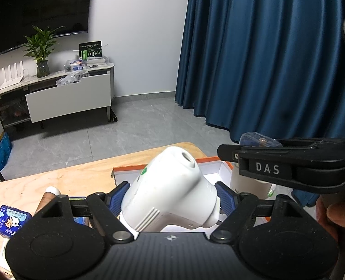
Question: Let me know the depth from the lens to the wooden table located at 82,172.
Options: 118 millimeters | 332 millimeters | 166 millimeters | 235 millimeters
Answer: 332 millimeters

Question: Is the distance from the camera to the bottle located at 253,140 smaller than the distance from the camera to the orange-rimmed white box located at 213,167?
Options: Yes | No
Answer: Yes

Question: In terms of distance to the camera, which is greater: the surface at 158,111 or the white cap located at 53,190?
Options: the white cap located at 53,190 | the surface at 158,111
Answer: the surface at 158,111

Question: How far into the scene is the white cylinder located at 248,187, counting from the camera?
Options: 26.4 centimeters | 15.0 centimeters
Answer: 15.0 centimeters

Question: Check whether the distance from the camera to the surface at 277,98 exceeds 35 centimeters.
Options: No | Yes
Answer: Yes

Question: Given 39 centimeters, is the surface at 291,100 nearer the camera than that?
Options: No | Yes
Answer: No

